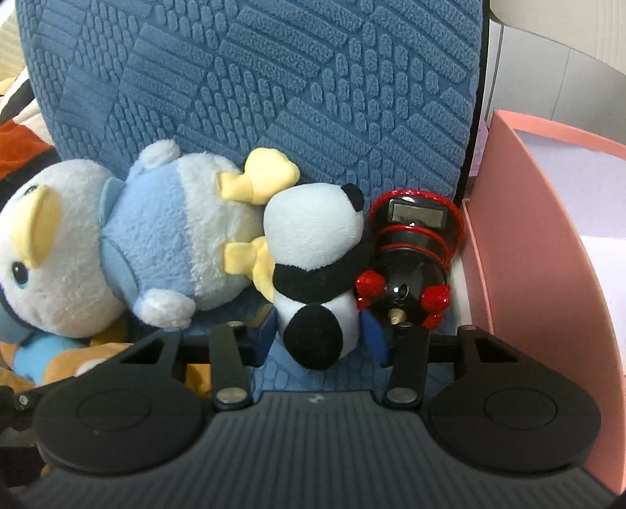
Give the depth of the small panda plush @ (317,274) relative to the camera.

approx. 14.1 cm

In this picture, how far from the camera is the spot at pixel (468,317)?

approx. 20.3 cm

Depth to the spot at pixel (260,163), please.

approx. 16.8 cm

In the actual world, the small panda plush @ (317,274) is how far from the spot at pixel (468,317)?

approx. 13.8 cm

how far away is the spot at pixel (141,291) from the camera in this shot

approx. 14.4 cm

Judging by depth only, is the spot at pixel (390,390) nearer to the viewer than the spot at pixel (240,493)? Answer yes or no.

no

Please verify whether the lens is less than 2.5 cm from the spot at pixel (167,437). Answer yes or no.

no

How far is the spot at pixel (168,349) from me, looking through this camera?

approx. 7.5 cm

